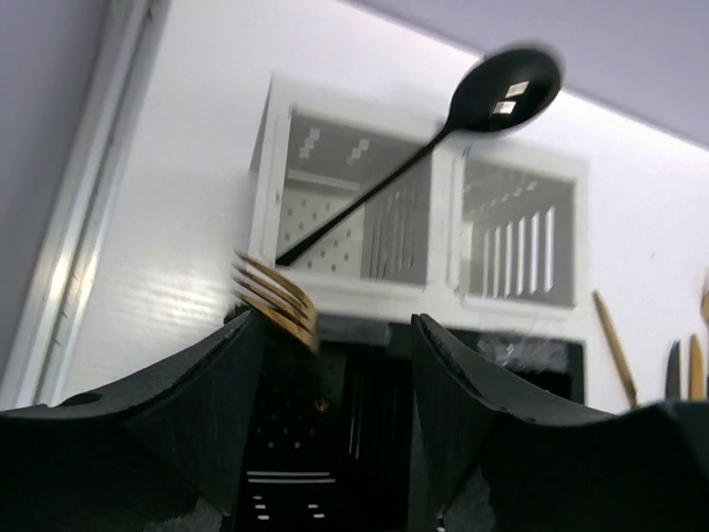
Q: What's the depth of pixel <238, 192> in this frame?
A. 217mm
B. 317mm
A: B
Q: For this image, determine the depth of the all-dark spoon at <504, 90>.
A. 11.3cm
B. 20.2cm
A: B
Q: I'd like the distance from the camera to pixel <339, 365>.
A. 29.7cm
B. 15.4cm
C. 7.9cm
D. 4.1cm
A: A
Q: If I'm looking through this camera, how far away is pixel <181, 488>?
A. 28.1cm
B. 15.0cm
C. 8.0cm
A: C
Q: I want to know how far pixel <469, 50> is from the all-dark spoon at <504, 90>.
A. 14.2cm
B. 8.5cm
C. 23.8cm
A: C
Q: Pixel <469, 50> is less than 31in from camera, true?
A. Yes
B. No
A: A
